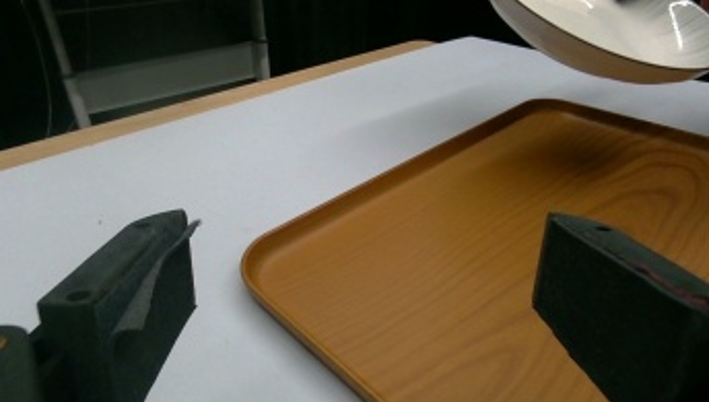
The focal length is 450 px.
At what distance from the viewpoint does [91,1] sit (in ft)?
4.679

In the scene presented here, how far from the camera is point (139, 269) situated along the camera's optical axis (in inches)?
2.81

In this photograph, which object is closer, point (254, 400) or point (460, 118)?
point (254, 400)

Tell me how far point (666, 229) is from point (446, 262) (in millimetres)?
152

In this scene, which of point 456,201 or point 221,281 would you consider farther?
point 456,201

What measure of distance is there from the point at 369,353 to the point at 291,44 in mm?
1770

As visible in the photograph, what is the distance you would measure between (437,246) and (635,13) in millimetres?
275

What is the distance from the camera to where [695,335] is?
0.065m

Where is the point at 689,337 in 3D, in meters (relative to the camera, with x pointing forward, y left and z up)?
(0.066, -0.047, -0.019)

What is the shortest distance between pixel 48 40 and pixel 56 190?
1385 mm

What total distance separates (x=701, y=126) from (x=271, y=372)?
0.463 meters

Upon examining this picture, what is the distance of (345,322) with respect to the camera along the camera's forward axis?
227mm

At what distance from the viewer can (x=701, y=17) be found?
14.31 inches

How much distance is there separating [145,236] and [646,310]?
85mm

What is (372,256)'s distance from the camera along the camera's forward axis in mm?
271

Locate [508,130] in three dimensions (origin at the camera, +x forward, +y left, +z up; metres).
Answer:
(0.427, -0.141, 0.065)

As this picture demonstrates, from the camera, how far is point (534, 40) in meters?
0.323

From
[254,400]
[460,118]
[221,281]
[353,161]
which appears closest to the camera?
[254,400]

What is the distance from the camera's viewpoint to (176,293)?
83mm

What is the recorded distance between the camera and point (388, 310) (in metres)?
0.235

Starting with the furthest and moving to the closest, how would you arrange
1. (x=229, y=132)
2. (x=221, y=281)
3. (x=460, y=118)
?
(x=460, y=118) → (x=229, y=132) → (x=221, y=281)

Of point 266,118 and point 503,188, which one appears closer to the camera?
point 503,188

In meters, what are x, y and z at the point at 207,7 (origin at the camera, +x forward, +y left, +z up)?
(1.684, 0.562, 0.738)
